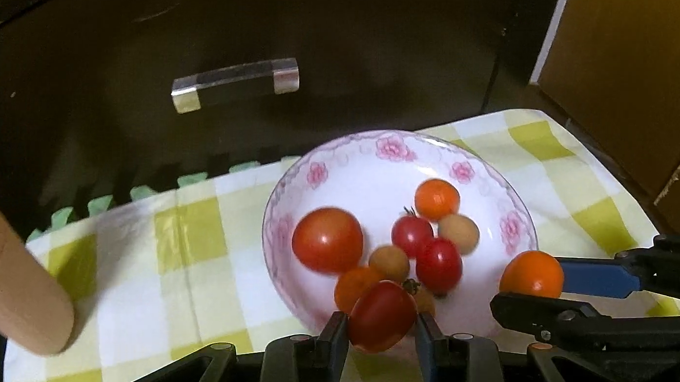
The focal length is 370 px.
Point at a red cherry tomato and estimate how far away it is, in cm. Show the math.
Position in the image: (439, 262)
Opposite edges: (422, 247), (457, 283)
Size in pixels = √((457 − 422)² + (283 − 247)²) = 50 px
True size ≈ 3.1 cm
Depth = focal length × true size / size in pixels = 370 × 3.1 / 50 = 22.9 cm
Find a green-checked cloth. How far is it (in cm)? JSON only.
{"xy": [165, 276], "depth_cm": 22.2}
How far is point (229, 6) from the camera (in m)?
0.184
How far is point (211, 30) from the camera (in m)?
0.192
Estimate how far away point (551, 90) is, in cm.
81.8
